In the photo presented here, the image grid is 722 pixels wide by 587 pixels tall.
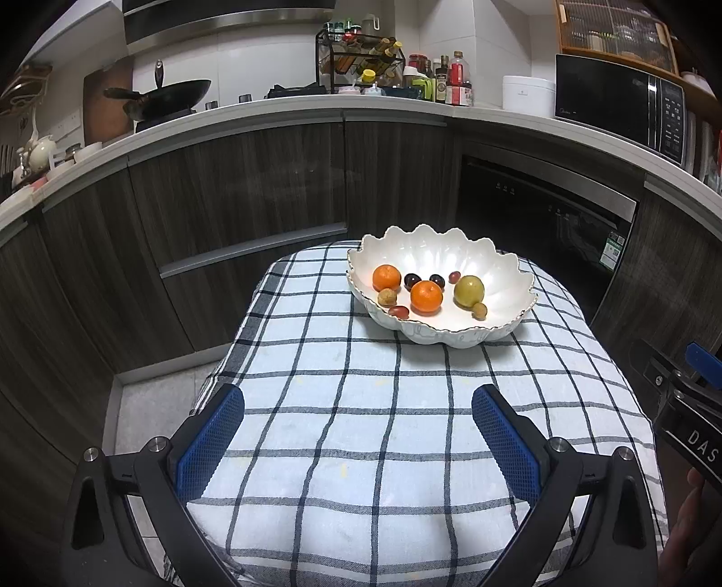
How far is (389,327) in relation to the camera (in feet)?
1.099

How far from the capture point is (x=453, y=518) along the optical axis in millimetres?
177

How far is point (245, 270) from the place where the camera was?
0.773 meters

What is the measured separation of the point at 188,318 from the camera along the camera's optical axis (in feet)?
2.537

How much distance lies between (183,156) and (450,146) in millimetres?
818

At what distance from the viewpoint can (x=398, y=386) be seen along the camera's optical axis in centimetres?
30.3

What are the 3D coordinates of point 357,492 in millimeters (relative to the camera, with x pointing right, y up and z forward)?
(0, -161, 203)

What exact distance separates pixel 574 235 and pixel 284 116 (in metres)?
0.782

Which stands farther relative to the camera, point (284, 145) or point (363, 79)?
point (363, 79)

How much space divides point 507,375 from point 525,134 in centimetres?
64.4

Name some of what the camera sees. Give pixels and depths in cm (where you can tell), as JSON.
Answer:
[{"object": "checked cloth", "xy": [361, 429], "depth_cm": 25.9}, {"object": "microwave", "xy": [621, 106]}, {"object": "yellow-green fruit", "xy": [468, 291], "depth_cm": 38.4}, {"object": "wok", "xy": [174, 96]}, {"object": "scalloped white bowl", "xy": [510, 271], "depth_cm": 40.9}, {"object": "spice rack", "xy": [359, 59]}]

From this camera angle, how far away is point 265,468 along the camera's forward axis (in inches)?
8.63

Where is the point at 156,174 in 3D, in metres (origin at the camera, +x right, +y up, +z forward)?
(-0.509, 0.336, 0.502)

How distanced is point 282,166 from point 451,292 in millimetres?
539

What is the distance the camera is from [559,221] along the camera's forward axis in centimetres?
53.9

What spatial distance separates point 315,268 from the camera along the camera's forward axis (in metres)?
0.504

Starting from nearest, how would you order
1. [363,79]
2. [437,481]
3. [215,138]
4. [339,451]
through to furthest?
[437,481], [339,451], [215,138], [363,79]

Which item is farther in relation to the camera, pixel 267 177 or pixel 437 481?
pixel 267 177
